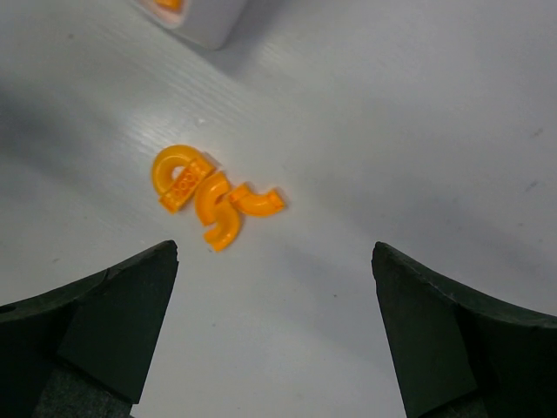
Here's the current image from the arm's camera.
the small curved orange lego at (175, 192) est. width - 0.045 metres
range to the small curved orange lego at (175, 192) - 0.255 metres
